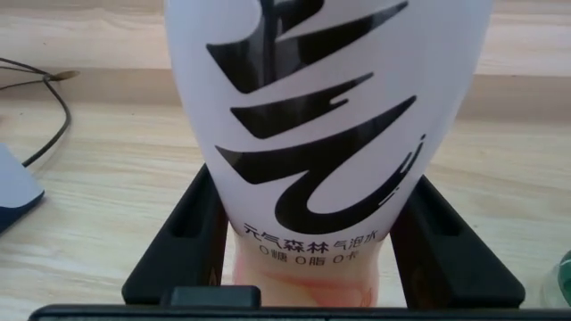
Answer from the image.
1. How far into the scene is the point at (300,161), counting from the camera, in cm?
It's about 6.5 cm away.
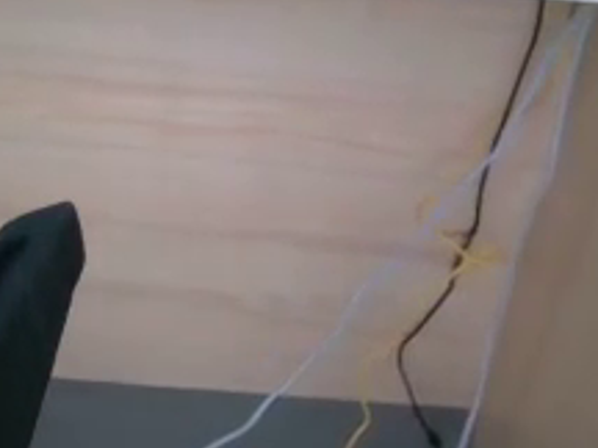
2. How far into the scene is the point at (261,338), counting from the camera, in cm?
It's about 122.9 cm away.
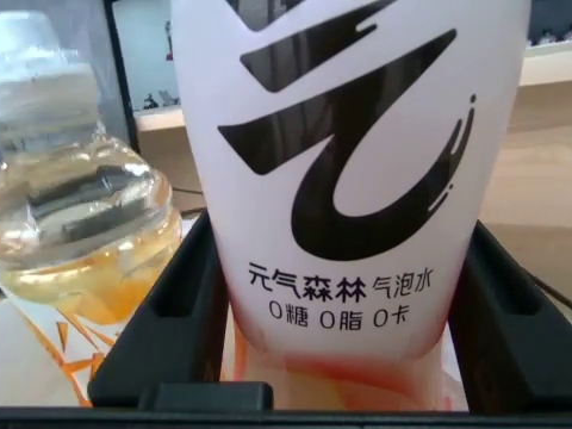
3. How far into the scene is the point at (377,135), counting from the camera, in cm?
It's about 6.2 cm away.
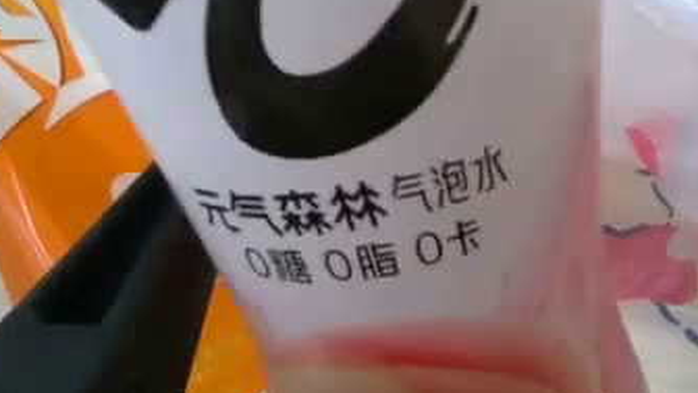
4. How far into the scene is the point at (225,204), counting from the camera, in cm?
It's about 6.8 cm away.
